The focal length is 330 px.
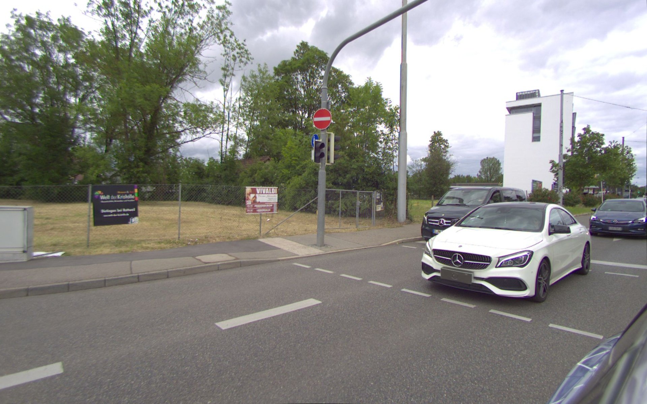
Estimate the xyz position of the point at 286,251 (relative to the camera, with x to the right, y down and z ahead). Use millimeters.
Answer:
(-853, 1337, 8696)

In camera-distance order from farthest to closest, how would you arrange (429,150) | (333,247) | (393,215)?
1. (429,150)
2. (393,215)
3. (333,247)

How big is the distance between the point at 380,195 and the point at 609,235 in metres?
8.70

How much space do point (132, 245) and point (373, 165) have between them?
429 inches

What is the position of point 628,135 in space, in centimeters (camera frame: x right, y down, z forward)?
(5161, -1007, 5585)

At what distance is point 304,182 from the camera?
57.4 feet

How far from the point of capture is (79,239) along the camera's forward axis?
906cm

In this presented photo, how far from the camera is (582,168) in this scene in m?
34.7

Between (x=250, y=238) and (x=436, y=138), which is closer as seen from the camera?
(x=250, y=238)

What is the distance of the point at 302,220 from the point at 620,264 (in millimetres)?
10890

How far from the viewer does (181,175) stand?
37.7m

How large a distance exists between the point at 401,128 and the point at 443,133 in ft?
211

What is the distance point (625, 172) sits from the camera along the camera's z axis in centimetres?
5298

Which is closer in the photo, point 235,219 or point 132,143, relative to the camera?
point 235,219

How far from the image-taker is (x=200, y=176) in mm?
32194

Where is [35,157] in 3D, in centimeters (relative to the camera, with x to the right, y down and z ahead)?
(-2236, -314, 2640)

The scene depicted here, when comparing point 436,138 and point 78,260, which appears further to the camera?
point 436,138

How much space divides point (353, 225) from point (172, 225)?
721 cm

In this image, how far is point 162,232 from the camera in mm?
10752

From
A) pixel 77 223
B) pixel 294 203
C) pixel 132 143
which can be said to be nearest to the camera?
pixel 77 223

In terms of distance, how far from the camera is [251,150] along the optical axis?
30632 mm

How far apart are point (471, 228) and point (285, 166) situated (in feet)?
53.9

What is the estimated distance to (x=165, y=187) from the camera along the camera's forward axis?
1355 inches
